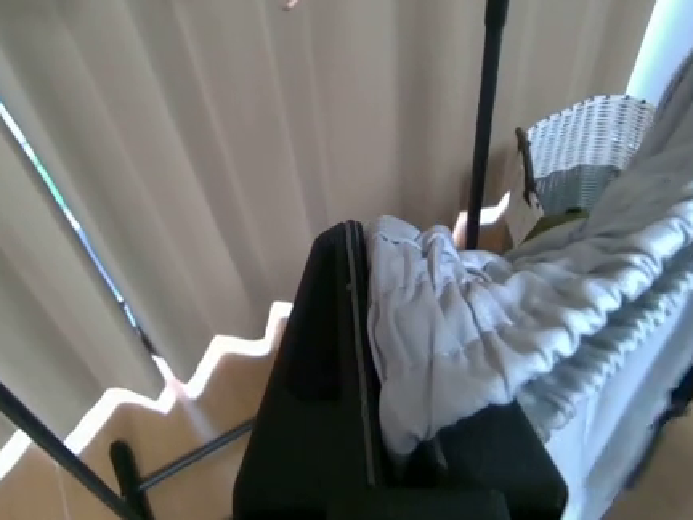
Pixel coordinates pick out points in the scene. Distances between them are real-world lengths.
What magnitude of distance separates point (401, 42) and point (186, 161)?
417mm

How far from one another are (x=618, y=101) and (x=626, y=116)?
4.5 cm

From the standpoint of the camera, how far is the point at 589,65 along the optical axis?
118.1 centimetres

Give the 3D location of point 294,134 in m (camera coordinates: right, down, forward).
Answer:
(-0.091, -0.218, 0.904)

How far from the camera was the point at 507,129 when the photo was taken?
117.4cm

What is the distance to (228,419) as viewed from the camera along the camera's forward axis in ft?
3.559

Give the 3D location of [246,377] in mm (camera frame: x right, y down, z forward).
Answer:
(-221, 259, 1137)

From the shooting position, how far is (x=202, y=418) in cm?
108.6

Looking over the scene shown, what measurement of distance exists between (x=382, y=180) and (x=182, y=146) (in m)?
0.429

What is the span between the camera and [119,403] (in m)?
1.071

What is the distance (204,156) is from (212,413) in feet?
1.820

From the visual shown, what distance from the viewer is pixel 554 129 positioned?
929mm

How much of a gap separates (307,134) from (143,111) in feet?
0.928

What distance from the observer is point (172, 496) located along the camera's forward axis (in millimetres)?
986

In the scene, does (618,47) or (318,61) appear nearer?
(318,61)

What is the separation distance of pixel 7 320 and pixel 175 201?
0.331m

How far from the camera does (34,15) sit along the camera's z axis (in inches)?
23.83

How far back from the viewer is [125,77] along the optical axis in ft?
2.317

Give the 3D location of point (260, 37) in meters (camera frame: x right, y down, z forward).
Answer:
(-0.128, -0.329, 0.769)
